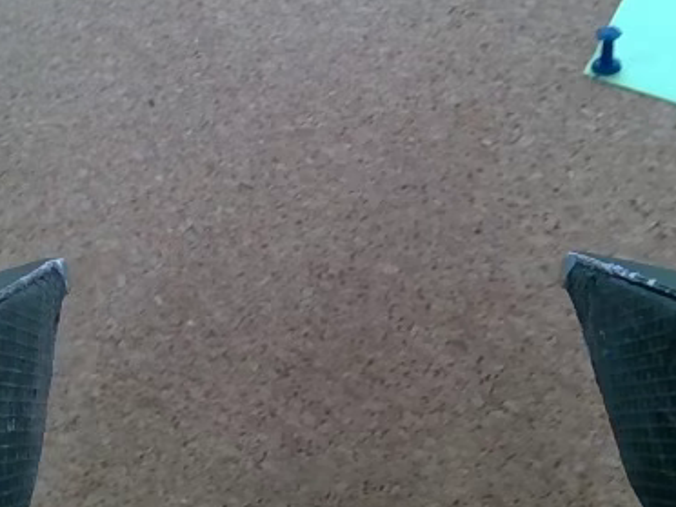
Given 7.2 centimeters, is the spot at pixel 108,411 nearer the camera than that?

no

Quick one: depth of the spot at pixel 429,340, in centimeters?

The depth is 17.3 centimeters.

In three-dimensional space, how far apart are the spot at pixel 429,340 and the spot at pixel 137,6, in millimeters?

About 178 millimeters.

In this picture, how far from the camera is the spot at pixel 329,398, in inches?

6.6 inches from the camera.

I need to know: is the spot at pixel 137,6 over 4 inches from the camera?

yes

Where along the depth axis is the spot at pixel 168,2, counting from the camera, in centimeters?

Roughly 26.4 centimeters.

